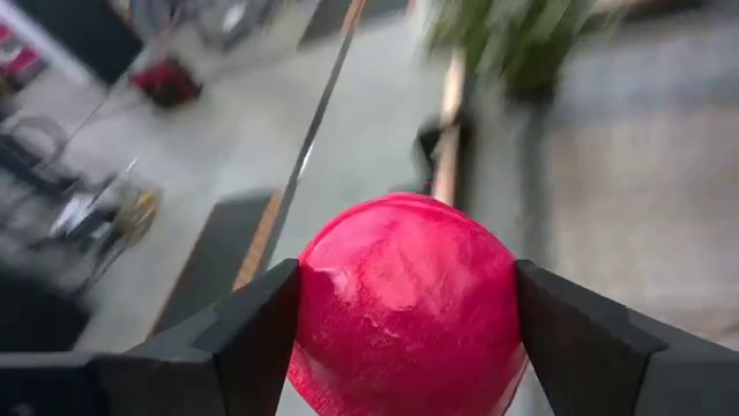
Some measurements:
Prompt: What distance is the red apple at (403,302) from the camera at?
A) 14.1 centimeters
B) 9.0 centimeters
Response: B

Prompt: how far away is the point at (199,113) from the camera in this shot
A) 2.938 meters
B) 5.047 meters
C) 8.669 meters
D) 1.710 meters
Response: A

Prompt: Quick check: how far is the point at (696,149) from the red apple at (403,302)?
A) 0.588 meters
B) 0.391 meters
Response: B

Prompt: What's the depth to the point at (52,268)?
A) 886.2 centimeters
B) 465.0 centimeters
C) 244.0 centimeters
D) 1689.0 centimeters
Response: C

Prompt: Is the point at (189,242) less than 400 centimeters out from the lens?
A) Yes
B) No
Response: A

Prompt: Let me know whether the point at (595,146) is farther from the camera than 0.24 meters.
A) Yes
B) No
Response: A

